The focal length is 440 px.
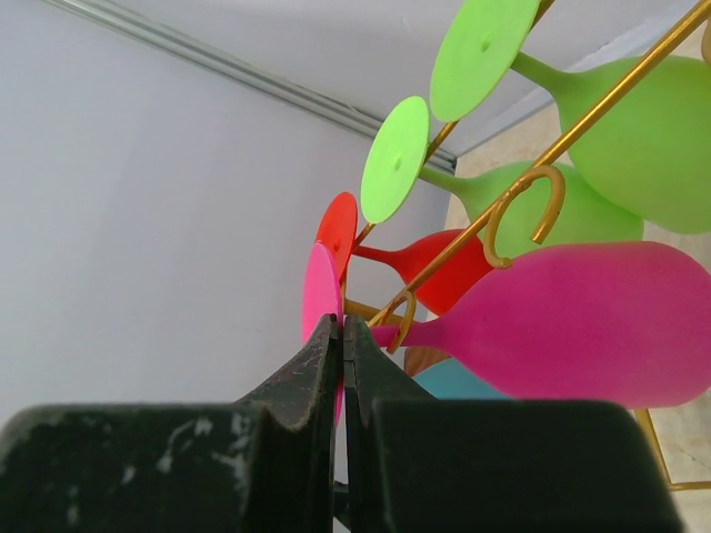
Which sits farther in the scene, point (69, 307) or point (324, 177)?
point (324, 177)

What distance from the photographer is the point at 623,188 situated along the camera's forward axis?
230 mm

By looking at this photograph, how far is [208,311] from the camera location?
2.415 feet

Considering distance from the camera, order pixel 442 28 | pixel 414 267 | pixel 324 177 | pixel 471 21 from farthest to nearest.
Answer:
pixel 324 177 > pixel 442 28 > pixel 414 267 > pixel 471 21

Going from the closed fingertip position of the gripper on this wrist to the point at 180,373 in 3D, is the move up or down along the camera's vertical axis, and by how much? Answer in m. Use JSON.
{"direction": "down", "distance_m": 0.149}

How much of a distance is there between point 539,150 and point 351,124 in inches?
14.66

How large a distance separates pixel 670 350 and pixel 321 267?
141 millimetres

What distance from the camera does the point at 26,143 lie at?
664mm

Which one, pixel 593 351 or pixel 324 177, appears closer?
pixel 593 351

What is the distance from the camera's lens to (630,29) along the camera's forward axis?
21.93 inches

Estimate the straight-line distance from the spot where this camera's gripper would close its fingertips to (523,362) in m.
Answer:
0.073

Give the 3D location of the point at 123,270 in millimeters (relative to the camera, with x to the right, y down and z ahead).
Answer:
(-371, 0, 694)

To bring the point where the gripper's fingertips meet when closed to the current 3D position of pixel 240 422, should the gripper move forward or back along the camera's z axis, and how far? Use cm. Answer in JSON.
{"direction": "back", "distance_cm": 11.6}

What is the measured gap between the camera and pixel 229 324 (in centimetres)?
74.6

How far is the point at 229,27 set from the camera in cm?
71.9

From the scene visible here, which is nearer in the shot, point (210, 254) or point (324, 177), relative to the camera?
point (210, 254)

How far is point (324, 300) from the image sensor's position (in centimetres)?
16.7

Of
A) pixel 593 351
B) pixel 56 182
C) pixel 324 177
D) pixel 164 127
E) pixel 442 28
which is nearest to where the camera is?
pixel 593 351

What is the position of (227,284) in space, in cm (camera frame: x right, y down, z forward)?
(-22.2, 2.5, 75.4)

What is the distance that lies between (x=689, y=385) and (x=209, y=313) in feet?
2.233

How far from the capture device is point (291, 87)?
827mm

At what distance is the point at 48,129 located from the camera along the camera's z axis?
678 mm

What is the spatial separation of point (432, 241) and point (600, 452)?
312 millimetres

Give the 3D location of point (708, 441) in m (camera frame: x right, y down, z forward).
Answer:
(0.292, 0.142, 0.356)

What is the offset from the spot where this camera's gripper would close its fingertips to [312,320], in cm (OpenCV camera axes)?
(-1.5, 0.1, 3.8)

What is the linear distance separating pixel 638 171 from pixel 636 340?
97 mm

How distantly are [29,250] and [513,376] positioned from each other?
735 mm
